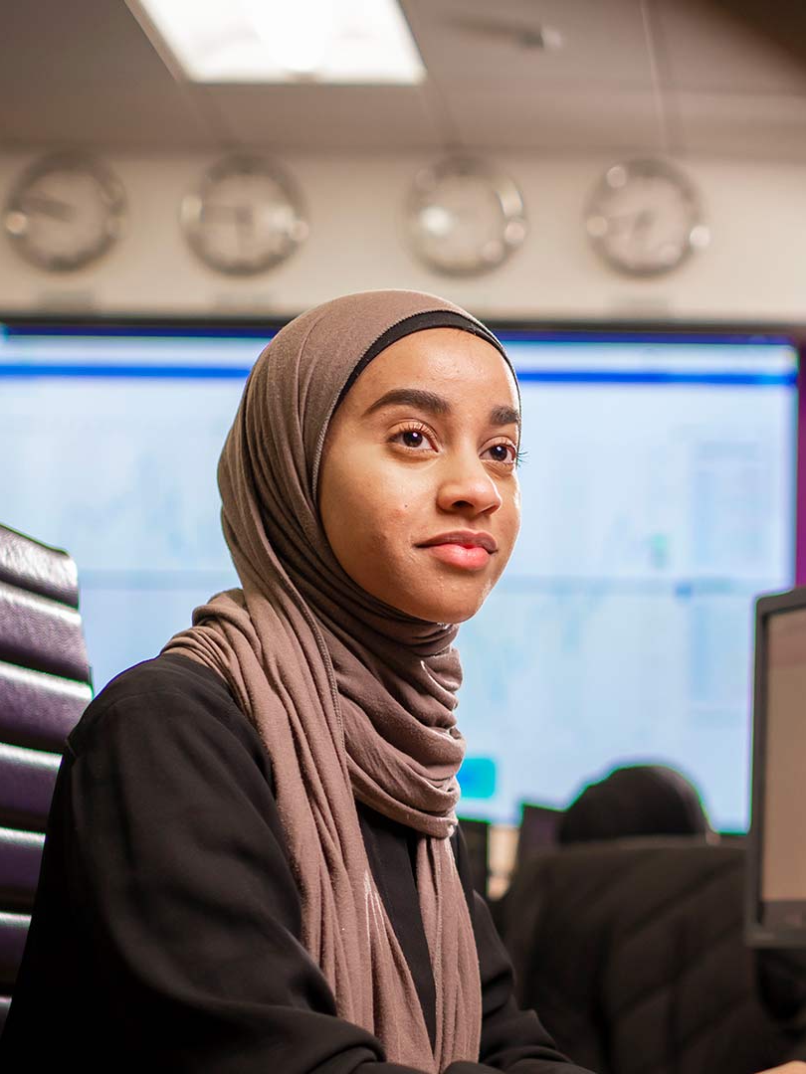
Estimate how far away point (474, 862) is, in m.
3.33
